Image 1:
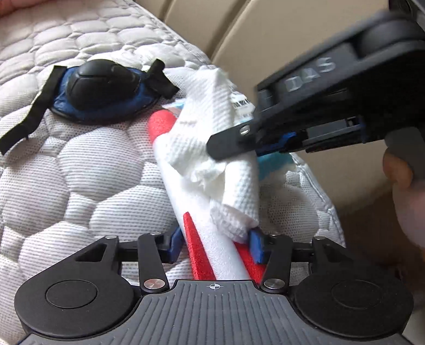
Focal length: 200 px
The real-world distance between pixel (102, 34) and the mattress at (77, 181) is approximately 25.9 cm.
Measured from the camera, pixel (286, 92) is 7.5 cm away.
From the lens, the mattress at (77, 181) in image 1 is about 13.2 cm away.
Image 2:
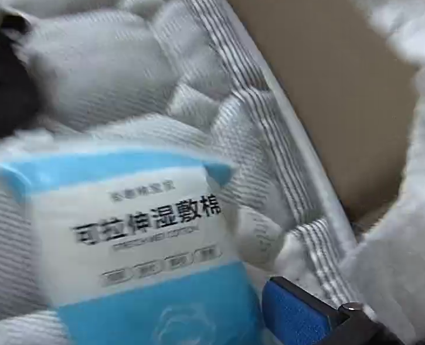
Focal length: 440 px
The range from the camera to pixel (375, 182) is 20.6 cm.
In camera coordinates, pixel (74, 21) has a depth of 21.0 cm.
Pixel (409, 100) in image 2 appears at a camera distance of 17.5 cm.
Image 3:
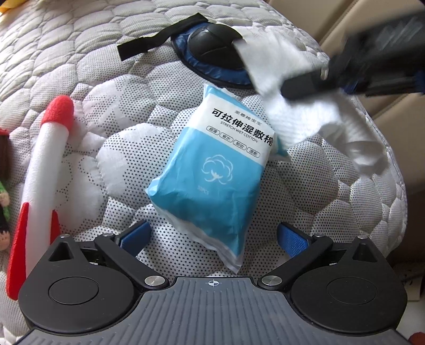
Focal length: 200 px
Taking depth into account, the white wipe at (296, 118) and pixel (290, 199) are 7.8 cm apart.
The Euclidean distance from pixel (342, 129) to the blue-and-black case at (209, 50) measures 15.6 cm.
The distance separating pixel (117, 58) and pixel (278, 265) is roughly 26.6 cm.
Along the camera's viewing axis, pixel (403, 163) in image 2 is 18.8 cm out.
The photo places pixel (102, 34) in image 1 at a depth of 23.3 cm.
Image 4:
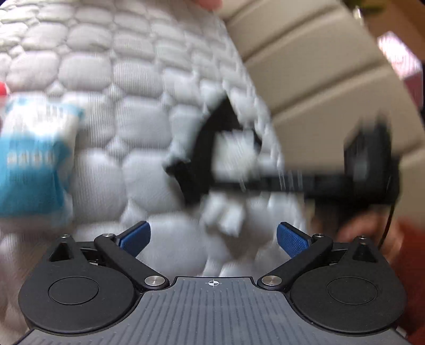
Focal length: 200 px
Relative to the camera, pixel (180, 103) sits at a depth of 24.0 cm.
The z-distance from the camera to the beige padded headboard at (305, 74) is 37.0 cm.
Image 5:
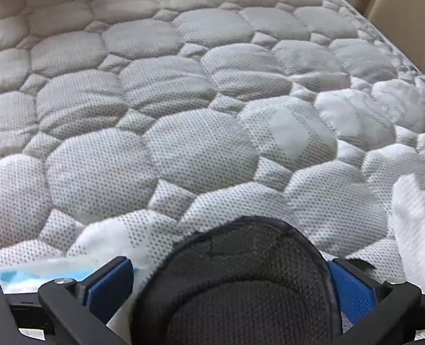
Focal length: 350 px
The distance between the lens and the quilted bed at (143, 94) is 25.8 cm.
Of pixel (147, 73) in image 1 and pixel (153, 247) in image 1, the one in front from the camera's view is pixel (153, 247) in image 1.
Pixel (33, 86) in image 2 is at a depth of 17.4 cm.
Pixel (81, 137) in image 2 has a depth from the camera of 18.6 cm.
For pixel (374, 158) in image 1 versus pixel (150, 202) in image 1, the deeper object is pixel (374, 158) in image 1.
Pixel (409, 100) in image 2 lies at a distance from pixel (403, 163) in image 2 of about 3.0 cm.
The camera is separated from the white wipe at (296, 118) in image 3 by 12.1 cm.
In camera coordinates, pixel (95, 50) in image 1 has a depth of 20.9 cm.
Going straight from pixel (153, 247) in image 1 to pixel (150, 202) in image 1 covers 6.7 cm.
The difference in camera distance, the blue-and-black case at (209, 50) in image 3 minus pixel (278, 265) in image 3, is 3.6 cm.
